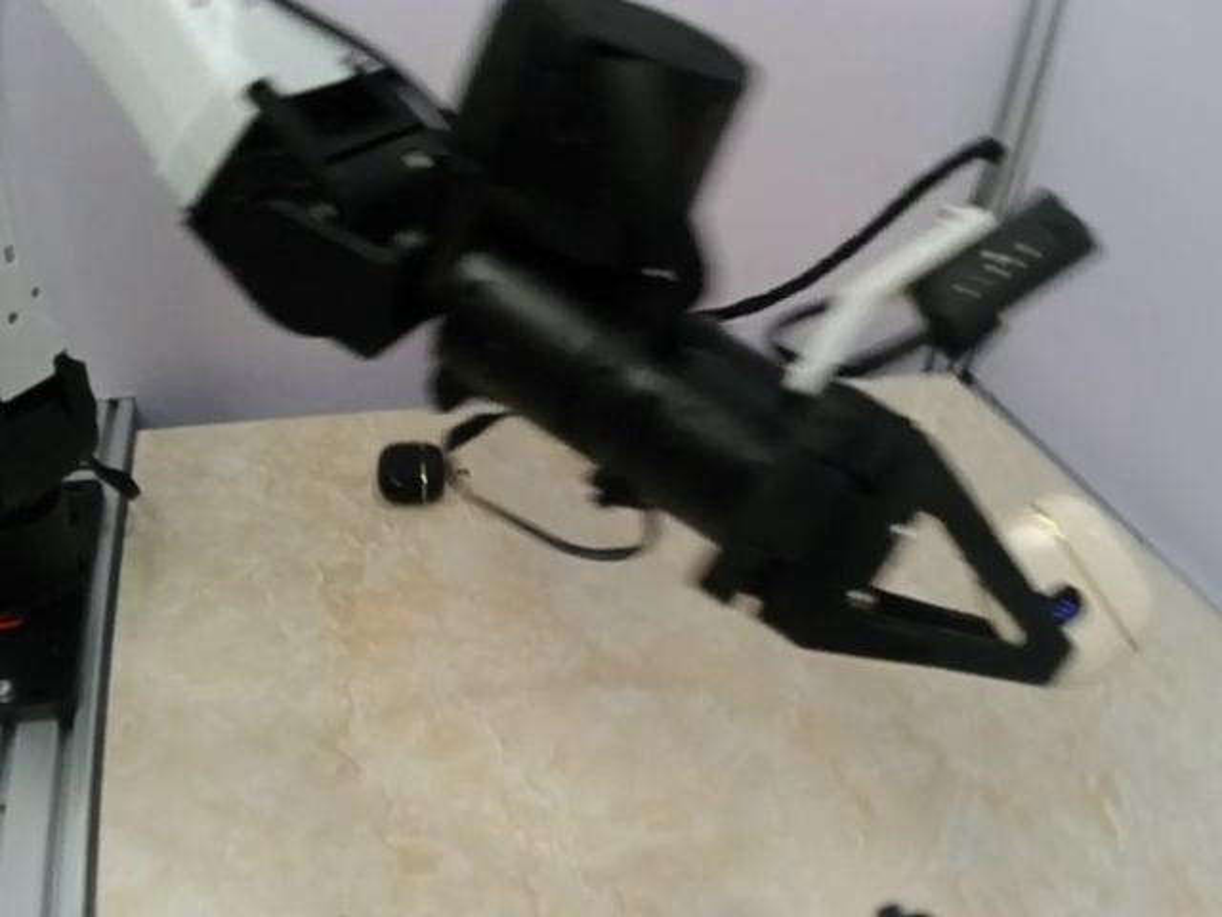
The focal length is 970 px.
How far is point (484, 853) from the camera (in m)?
0.42
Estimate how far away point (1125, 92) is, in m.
0.69
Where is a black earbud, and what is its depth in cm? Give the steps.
Location: (413, 469)
Edge pixels: (379, 474), (447, 474)
Size in pixels = 447 - 379 = 68 px
True size ~ 4.5 cm
Distance = focal length * true size / size in pixels = 970 * 4.5 / 68 = 64.2 cm
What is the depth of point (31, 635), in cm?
47.3
